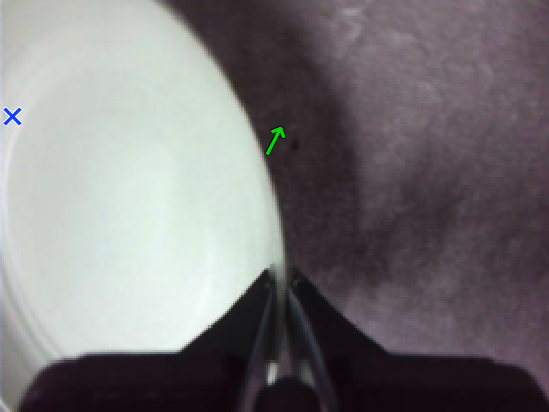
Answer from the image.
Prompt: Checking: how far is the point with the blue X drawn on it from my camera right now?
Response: Looks like 16.9cm.

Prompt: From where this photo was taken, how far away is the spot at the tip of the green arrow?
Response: That's 13.9cm.

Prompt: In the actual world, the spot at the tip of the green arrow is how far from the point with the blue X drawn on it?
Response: 12.2cm

